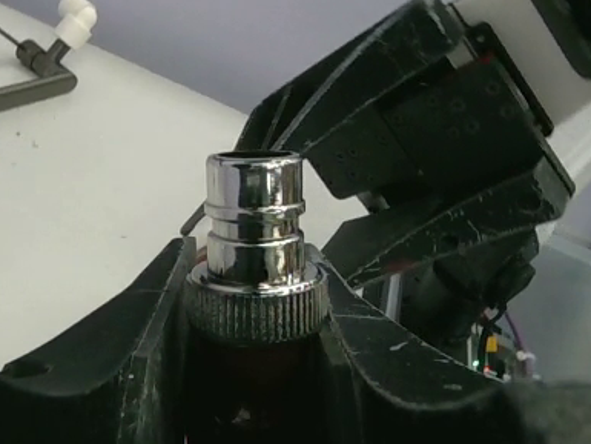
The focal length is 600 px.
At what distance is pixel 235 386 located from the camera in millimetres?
108

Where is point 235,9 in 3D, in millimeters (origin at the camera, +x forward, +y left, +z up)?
(786, 81, 285)

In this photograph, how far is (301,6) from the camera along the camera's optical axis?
0.766m

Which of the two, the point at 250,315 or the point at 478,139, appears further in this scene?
the point at 478,139

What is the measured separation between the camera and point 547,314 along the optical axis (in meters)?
0.706

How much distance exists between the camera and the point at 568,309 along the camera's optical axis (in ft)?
2.391

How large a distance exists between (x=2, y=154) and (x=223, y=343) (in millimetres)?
541

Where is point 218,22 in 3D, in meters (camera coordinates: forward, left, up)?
(0.800, 0.105, 0.273)

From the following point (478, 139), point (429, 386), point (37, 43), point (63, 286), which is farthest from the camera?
point (37, 43)

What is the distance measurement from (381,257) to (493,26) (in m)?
0.092

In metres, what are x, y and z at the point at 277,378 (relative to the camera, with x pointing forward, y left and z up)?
(0.109, 0.004, -0.028)

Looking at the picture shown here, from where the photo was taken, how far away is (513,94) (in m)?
0.213

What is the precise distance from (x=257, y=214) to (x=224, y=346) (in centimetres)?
2.4

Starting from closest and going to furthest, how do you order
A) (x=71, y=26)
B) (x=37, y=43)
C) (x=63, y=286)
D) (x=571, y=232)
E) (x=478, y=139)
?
(x=478, y=139) < (x=63, y=286) < (x=71, y=26) < (x=37, y=43) < (x=571, y=232)

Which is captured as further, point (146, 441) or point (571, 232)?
point (571, 232)

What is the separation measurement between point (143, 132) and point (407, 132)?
1.640 ft

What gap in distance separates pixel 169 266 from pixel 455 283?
0.451 metres

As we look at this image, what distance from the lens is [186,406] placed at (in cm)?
11.6

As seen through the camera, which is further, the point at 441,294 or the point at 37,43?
the point at 37,43

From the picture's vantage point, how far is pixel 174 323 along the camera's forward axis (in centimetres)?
10.2

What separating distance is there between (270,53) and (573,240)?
0.486 metres

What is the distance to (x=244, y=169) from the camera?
0.107 meters

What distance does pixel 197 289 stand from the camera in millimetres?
109
